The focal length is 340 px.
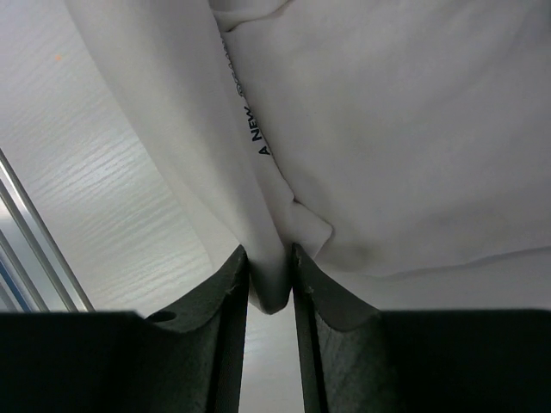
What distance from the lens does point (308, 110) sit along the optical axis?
0.14 metres

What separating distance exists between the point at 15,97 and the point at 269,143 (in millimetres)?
168

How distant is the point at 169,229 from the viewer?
0.19 m

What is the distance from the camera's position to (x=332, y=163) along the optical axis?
149 millimetres

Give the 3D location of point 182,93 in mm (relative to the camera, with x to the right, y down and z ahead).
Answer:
(-36, -45, 134)

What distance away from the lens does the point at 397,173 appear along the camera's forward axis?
0.461 ft

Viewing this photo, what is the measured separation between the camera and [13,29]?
0.19 meters

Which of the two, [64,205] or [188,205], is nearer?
[188,205]

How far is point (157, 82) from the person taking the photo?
135mm

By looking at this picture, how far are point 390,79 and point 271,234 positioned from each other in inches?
3.09

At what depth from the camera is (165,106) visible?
13.7 centimetres

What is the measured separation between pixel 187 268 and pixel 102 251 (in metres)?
0.07

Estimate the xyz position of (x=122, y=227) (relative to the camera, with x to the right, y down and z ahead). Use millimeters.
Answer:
(-92, 12, 203)

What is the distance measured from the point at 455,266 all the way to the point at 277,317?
9.2cm

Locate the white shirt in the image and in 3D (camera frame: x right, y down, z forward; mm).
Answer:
(387, 129), at (46, -32, 137)

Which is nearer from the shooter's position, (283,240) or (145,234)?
(283,240)

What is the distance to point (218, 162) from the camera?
139 millimetres
